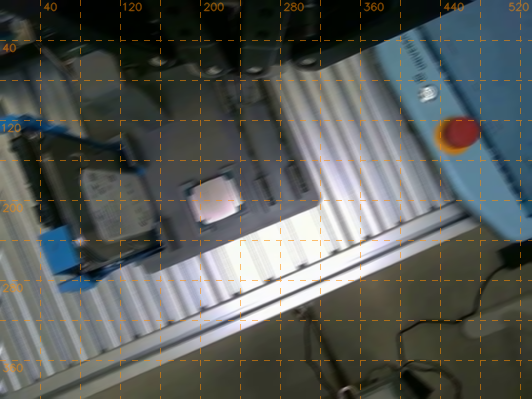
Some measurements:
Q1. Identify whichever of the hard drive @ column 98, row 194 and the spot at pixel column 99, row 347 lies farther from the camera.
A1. the spot at pixel column 99, row 347

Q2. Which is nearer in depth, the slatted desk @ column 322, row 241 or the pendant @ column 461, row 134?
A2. the pendant

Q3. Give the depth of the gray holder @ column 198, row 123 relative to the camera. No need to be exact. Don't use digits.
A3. fourteen inches

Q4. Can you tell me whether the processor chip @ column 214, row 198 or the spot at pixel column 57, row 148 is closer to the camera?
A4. the spot at pixel column 57, row 148

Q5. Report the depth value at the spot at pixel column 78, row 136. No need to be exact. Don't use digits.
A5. ten inches

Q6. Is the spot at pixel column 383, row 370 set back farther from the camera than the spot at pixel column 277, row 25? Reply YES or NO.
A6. YES

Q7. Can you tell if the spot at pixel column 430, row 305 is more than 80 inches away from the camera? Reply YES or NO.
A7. NO

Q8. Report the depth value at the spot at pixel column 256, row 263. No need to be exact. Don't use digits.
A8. fourteen inches

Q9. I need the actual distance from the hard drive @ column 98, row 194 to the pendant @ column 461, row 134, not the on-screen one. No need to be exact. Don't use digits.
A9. thirteen inches

